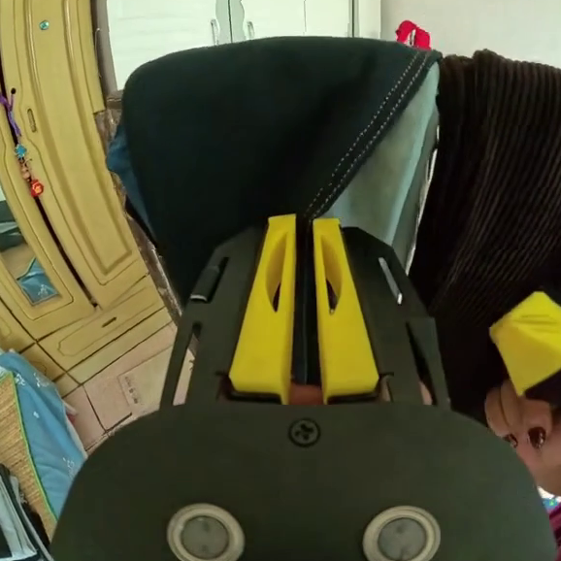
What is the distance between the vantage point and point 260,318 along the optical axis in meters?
0.081

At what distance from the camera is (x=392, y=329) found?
0.075 meters

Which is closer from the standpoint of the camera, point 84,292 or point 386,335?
point 386,335

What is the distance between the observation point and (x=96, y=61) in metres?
0.770

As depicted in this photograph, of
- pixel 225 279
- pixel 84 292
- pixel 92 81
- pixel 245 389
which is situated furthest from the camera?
pixel 84 292

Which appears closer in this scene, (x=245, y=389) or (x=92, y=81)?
(x=245, y=389)

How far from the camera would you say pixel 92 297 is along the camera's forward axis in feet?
4.666

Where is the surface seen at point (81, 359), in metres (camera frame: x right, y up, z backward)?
(-1.331, -0.585, -1.553)

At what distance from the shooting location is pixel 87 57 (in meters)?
0.731

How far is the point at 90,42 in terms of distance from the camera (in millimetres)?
692

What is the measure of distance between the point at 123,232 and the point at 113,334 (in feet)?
2.503

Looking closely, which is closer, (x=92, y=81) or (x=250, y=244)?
(x=250, y=244)

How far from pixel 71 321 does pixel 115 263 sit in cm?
46.9

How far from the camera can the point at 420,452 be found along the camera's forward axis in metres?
0.048

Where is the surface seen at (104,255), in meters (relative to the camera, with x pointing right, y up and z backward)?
(-0.981, 0.097, -1.350)

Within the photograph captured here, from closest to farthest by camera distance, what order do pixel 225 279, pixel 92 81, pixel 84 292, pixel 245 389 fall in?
pixel 245 389, pixel 225 279, pixel 92 81, pixel 84 292

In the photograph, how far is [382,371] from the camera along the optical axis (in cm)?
6.7

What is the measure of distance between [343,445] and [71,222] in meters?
1.513

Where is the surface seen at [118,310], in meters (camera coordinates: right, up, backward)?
(-1.056, -0.229, -1.641)

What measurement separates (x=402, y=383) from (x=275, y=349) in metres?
0.034

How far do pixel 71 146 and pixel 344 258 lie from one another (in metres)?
1.389

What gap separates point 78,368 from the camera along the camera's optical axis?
1.547 m

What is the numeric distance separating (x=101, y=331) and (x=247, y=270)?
1.940 meters
